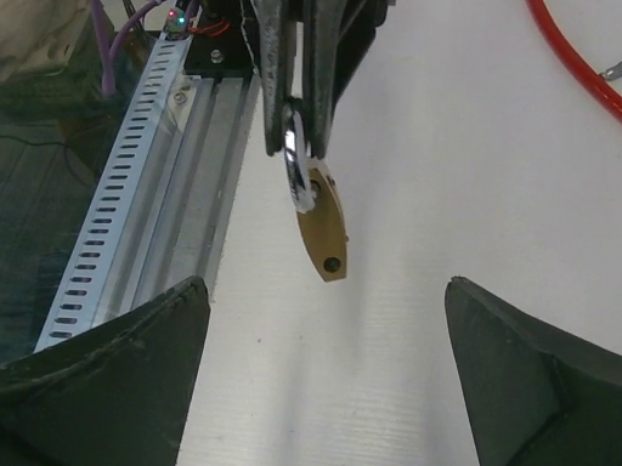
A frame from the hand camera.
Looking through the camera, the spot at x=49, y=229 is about 40.6 cm away.
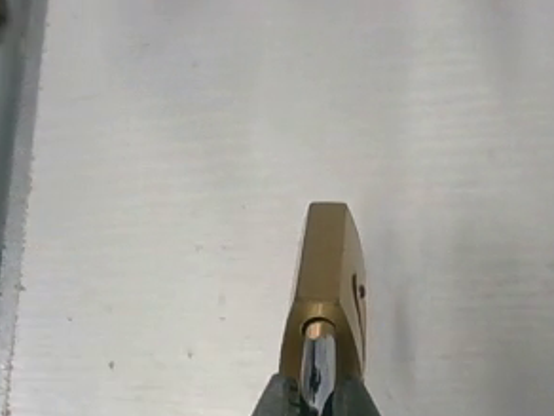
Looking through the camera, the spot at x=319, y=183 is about 25.0 cm away.
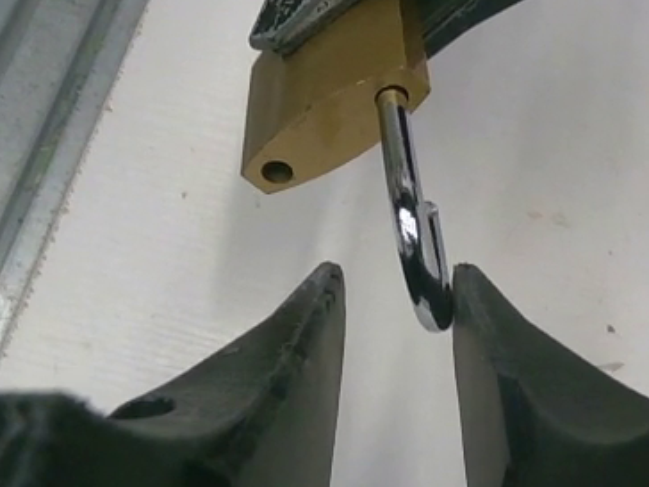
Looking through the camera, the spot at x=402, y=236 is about 12.3 cm away.
